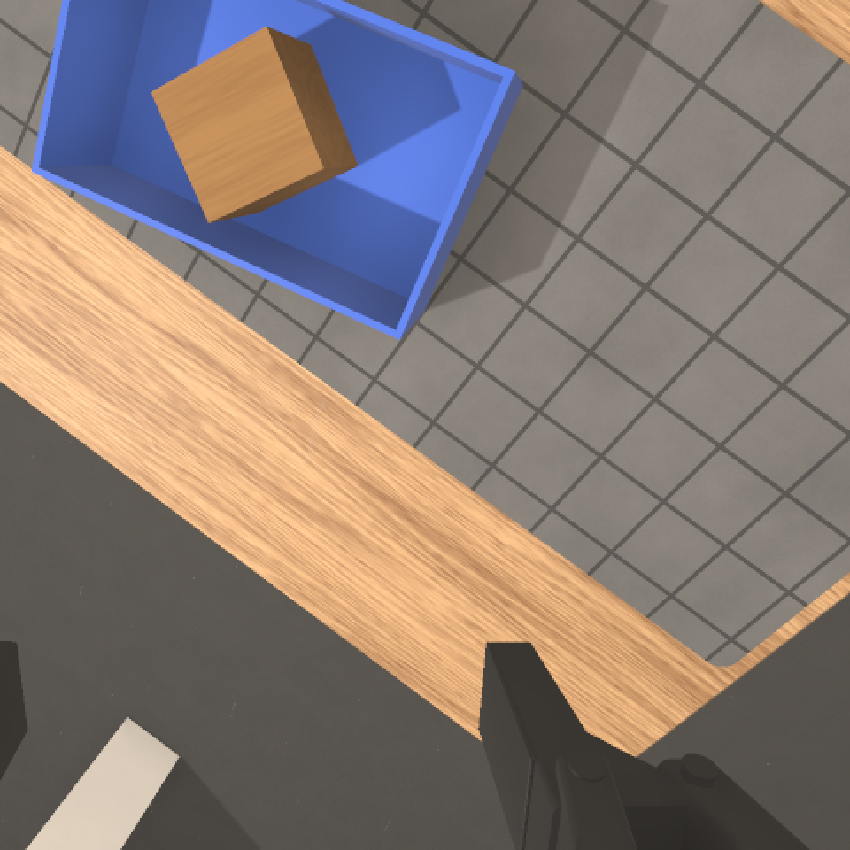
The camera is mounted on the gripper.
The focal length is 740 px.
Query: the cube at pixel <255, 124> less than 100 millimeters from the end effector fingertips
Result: nope
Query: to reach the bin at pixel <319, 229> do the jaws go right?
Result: yep
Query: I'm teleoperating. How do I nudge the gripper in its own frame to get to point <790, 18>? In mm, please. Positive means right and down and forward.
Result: [+192, -148, +197]
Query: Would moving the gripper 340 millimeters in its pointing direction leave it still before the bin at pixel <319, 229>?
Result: nope
